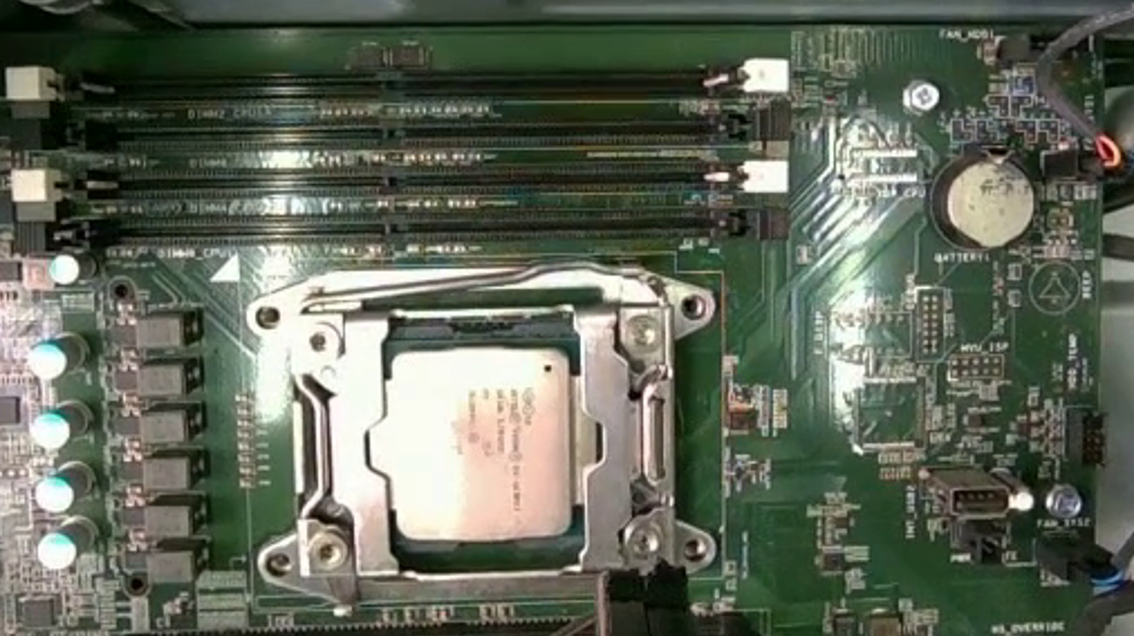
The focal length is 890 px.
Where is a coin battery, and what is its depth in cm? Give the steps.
Location: (980, 200)
Opposite edges: (931, 201), (1036, 201)
Apparent span = 1036 − 931 = 105 px
Physical span ≈ 2.3 cm
Depth = focal length × physical span ÷ apparent span = 890 × 2.3 ÷ 105 = 19.5 cm
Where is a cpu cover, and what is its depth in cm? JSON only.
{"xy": [335, 426], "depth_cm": 19.2}
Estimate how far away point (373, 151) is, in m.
0.19
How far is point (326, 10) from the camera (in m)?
0.19
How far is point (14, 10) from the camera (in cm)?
17.7
